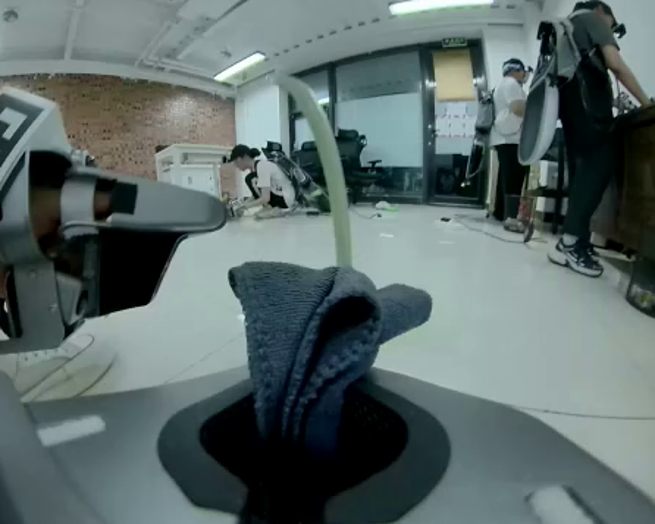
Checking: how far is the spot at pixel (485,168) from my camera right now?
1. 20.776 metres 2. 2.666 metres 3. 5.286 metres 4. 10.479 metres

2

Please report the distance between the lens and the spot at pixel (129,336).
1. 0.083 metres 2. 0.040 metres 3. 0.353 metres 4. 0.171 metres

3

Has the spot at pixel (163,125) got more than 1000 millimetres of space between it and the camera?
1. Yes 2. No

1

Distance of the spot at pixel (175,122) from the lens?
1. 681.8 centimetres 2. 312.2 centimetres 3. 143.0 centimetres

2

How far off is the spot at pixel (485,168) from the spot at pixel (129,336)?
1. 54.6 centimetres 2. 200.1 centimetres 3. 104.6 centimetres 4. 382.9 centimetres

4

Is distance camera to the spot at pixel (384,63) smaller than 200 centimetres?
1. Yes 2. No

2

